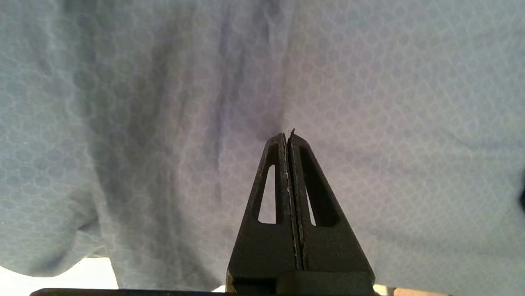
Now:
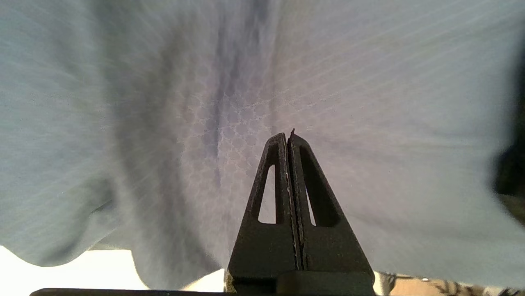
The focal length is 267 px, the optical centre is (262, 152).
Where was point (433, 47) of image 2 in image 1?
[467, 47]
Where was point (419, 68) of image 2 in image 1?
[449, 70]
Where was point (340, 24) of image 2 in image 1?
[361, 19]
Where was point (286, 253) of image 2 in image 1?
on the gripper
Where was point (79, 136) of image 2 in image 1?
[59, 149]
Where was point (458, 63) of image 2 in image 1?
[494, 66]
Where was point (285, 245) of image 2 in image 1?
on the gripper
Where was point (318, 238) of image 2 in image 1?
on the gripper
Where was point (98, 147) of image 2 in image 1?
[81, 161]
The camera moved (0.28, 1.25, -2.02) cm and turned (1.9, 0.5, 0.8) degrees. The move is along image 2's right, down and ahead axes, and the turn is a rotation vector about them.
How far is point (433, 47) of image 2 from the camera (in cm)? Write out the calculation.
Match in image 1: (467, 47)
Lens distortion: small
With the camera's turn undone = (467, 47) rotated by (-1.9, -0.5, -0.8) degrees = (459, 55)
Shift in x = 459 − 433 = 26 px
Pixels from centre = 459 − 262 = 197 px
Depth = (focal length × move right − pixels from centre × move ahead) / shift = (267 × 0.28 − 197 × (-2.02)) / 26 = (74.76 − (-397.94)) / 26 = 472.7 / 26 = 18.2 cm
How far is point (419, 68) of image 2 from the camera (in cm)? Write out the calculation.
Match in image 1: (449, 70)
Lens distortion: small
With the camera's turn undone = (449, 70) rotated by (-1.9, -0.5, -0.8) degrees = (443, 78)
Shift in x = 443 − 419 = 24 px
Pixels from centre = 443 − 262 = 181 px
Depth = (focal length × move right − pixels from centre × move ahead) / shift = (267 × 0.28 − 181 × (-2.02)) / 24 = (74.76 − (-365.62)) / 24 = 440.38 / 24 = 18.3 cm
